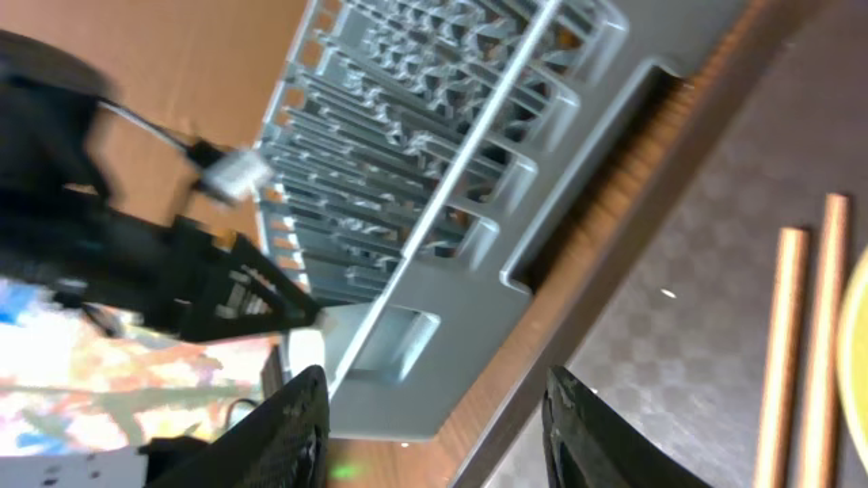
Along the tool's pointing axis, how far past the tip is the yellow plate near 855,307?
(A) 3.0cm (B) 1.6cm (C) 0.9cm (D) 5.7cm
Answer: D
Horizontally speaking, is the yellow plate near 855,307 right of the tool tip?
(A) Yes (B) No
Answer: A
